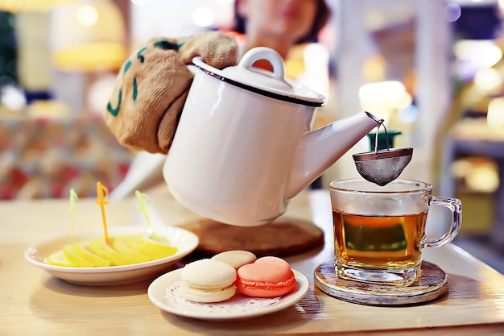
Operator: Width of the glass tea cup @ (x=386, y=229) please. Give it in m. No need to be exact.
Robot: 0.10 meters
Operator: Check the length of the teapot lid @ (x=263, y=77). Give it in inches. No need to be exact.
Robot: 5 inches
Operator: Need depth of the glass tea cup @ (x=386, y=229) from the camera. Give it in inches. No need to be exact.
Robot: 24 inches
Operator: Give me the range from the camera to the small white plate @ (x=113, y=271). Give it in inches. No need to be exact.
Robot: 25 inches
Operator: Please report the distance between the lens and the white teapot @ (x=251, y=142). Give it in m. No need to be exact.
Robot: 0.67 meters
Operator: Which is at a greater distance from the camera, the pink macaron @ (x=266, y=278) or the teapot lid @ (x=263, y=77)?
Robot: The teapot lid
